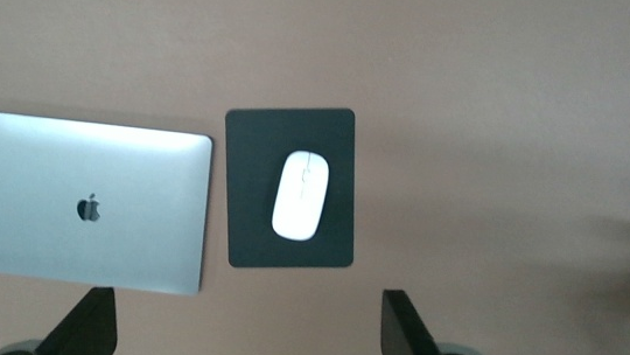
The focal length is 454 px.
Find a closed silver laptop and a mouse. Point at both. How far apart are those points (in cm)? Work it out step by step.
Closed silver laptop: at (87, 200), depth ≈ 57.9 cm
Mouse: at (302, 195), depth ≈ 55.7 cm
Gap in the image plane ≈ 27.5 cm
Depth gap = 57.9 − 55.7 = 2.2 cm
Straight-line distance = √(gap in the image plane² + depth gap²) = √(27.5² + 2.2²) = 27.6 cm
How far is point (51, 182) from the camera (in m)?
0.577
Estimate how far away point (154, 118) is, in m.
0.575
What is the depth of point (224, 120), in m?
0.575
